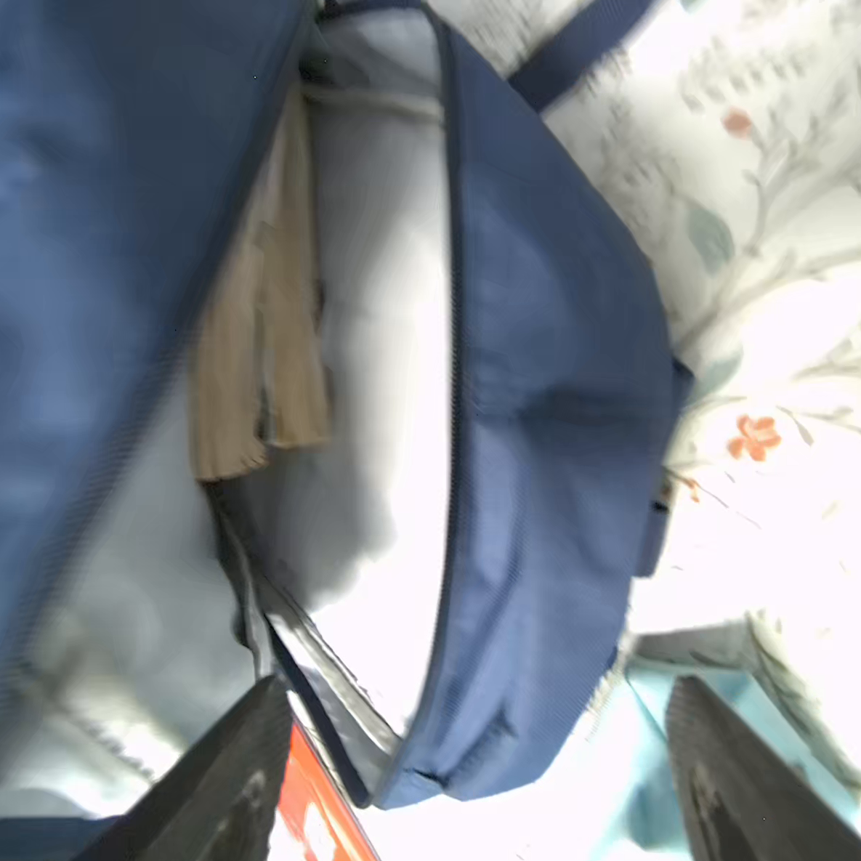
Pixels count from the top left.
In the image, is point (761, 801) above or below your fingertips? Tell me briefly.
Point (761, 801) appears below the fingertips in the image.
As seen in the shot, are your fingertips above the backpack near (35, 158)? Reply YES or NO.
NO.
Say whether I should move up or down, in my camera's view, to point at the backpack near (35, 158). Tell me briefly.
Up, in the image.
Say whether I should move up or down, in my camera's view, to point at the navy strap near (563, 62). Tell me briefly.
Up, in the image.
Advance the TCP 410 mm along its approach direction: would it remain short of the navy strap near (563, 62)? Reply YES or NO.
NO
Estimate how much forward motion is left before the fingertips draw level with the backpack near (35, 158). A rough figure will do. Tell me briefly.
Approx. 58 mm.
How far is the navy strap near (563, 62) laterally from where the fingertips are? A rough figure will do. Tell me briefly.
It's 28 mm to the right.
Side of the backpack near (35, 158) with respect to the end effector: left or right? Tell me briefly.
left
